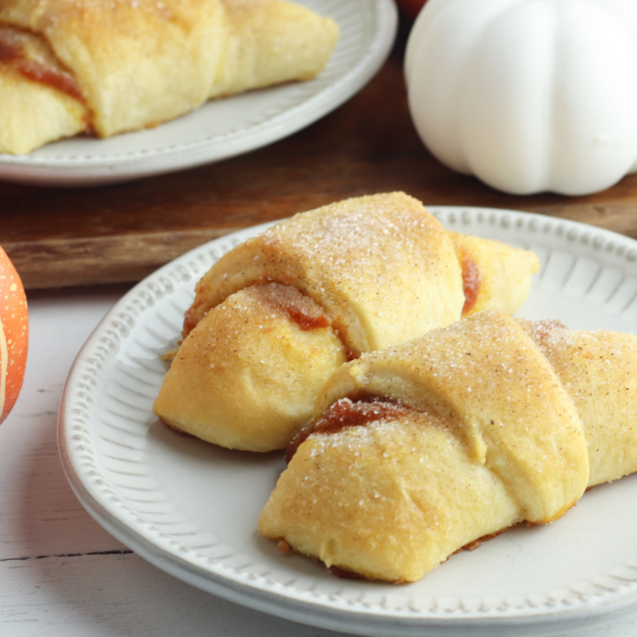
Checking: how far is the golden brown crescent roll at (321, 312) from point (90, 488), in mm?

Somewhere around 71 millimeters.

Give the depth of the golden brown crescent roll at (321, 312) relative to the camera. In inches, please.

12.7 inches from the camera.

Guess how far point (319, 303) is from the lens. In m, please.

0.322 meters.

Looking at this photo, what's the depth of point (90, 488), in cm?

About 29.6 centimeters.

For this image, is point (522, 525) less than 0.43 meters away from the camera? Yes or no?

yes

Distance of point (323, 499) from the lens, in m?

Roughly 0.284 meters from the viewpoint.

